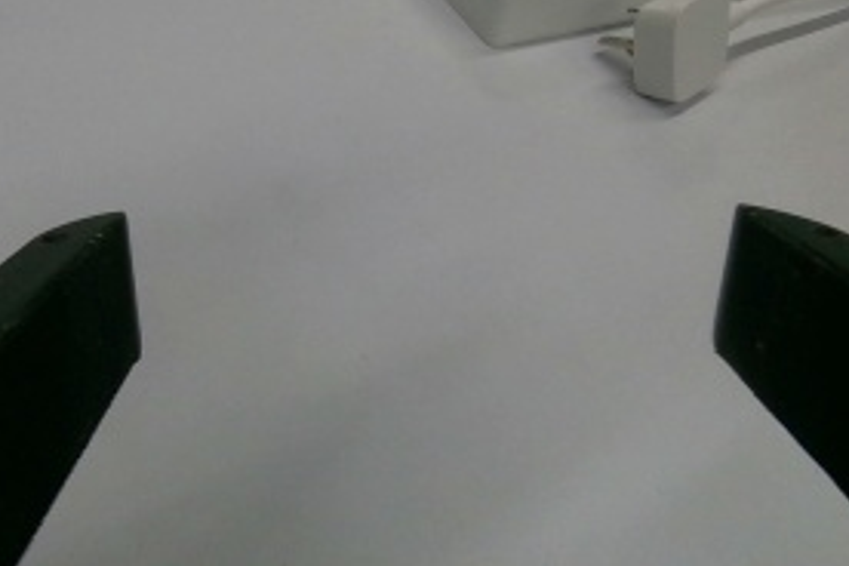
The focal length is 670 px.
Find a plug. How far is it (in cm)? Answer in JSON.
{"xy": [675, 50], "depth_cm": 22.7}
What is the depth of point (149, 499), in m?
0.136
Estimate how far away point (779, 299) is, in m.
0.085
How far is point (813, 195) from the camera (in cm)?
22.1
